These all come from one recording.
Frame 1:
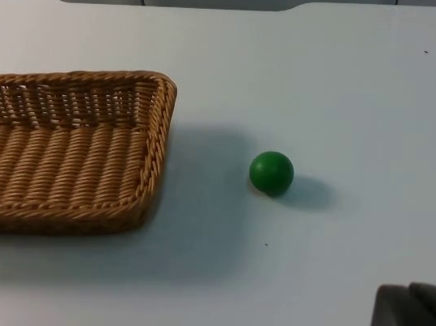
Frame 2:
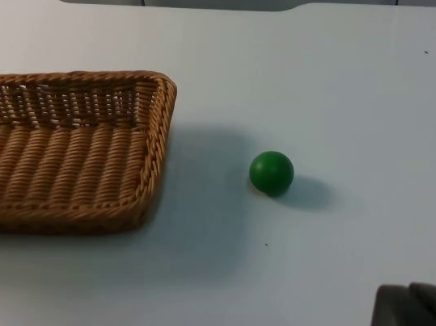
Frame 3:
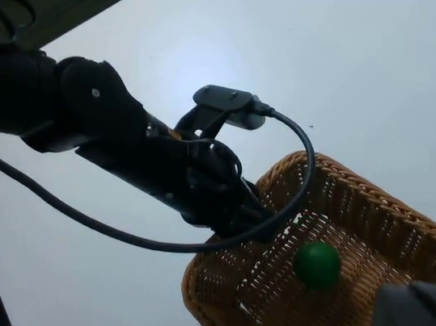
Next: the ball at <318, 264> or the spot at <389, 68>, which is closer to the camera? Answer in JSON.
{"result": "ball at <318, 264>"}
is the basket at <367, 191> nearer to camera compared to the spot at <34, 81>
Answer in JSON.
{"result": false}
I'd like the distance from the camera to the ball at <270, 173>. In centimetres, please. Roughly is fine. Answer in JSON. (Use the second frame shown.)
{"result_cm": 48}
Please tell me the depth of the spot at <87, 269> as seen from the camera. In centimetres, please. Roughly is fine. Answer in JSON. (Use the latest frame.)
{"result_cm": 58}
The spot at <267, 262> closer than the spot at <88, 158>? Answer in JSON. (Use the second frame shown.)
{"result": true}
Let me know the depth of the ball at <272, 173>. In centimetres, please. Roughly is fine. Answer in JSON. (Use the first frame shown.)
{"result_cm": 48}
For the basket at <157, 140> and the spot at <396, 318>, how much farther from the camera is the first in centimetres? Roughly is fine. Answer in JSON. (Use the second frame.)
{"result_cm": 40}
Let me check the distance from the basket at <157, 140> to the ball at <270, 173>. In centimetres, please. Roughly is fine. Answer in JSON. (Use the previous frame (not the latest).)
{"result_cm": 12}
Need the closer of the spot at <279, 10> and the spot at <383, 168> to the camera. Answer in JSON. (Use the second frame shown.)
{"result": "spot at <383, 168>"}
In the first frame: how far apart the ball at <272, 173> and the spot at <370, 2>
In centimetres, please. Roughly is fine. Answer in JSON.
{"result_cm": 46}
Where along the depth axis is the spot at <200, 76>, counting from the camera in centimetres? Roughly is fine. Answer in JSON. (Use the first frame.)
{"result_cm": 65}
